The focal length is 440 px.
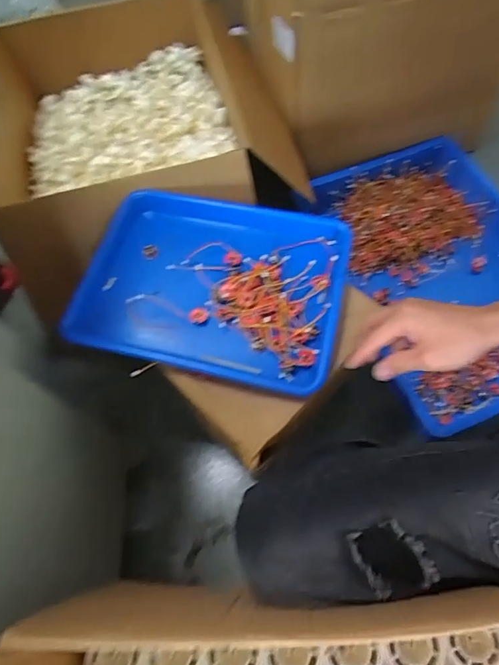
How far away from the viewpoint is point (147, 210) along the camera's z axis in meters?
0.644

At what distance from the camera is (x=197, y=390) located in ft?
1.755

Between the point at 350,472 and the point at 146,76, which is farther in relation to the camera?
the point at 146,76

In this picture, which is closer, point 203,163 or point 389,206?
point 203,163

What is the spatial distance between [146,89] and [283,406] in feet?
2.780

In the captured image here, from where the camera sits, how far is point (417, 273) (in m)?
0.930

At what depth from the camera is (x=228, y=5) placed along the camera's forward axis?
1254 millimetres

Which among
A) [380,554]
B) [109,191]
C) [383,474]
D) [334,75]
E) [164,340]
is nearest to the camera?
[380,554]

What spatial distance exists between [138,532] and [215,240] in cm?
48.6

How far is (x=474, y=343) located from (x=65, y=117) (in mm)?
960

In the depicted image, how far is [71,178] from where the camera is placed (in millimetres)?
863

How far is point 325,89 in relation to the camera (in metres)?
0.850

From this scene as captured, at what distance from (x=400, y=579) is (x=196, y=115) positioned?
37.26 inches

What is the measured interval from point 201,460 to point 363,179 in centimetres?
70.8

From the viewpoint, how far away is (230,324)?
1.807ft

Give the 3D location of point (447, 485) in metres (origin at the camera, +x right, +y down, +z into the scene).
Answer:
(0.184, 0.141, 0.404)

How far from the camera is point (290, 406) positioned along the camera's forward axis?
51.9cm

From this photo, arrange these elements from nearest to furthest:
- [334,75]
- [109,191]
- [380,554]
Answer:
[380,554] < [109,191] < [334,75]

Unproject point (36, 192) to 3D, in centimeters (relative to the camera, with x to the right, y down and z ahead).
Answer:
(-40.9, -27.1, 84.7)

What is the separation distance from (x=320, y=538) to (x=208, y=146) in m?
0.771

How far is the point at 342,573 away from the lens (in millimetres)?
376

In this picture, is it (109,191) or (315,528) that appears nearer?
(315,528)

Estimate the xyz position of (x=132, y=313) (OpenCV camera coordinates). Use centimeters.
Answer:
(-15.4, -2.6, 58.1)
